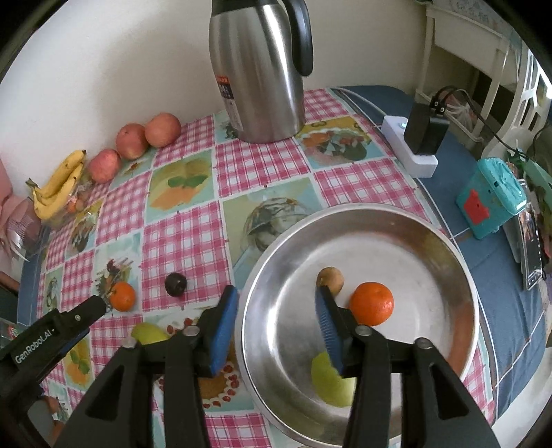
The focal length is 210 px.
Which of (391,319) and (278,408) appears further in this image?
(391,319)

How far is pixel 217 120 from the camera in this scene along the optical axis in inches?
14.36

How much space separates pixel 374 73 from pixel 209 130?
410 mm

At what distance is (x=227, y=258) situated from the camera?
0.745 ft

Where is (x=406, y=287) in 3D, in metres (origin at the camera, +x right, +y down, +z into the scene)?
(0.135, 0.052, 0.183)

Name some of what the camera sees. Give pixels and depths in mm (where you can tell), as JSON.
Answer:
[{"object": "steel bowl", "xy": [459, 275]}, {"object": "green fruit", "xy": [328, 383], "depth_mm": 126}, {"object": "tangerine", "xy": [372, 303], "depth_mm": 154}, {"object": "brown fruit", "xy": [331, 280], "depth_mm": 178}, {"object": "steel jug", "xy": [259, 69], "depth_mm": 204}]

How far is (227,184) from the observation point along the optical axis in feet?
0.897

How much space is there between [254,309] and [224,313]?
0.085 meters

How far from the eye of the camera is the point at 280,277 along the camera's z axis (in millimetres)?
197

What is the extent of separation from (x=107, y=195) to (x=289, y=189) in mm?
363

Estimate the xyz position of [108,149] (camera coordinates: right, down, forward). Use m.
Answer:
(-0.356, -0.188, 0.319)

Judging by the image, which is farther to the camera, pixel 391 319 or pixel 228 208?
pixel 228 208

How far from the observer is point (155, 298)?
0.708 ft

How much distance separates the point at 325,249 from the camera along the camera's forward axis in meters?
0.210

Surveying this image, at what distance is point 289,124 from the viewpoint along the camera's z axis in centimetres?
28.8

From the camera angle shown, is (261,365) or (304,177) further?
(304,177)

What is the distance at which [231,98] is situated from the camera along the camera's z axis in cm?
24.5

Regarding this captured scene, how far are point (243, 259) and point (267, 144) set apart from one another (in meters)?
0.188
